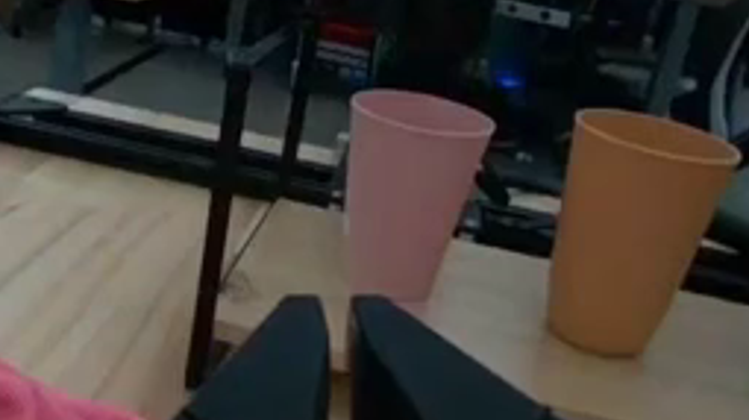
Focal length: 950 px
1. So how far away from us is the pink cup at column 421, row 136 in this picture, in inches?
The camera is separated from the pink cup at column 421, row 136 by 19.9 in.
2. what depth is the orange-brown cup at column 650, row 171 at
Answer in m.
In this image, the depth of the orange-brown cup at column 650, row 171 is roughly 0.479 m.
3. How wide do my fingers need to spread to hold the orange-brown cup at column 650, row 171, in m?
Measured across, the orange-brown cup at column 650, row 171 comes to 0.071 m.
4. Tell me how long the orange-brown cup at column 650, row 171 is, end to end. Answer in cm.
Physically, the orange-brown cup at column 650, row 171 is about 13.5 cm in length.
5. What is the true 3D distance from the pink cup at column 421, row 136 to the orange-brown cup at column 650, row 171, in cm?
The vector from the pink cup at column 421, row 136 to the orange-brown cup at column 650, row 171 has a length of 11.6 cm.
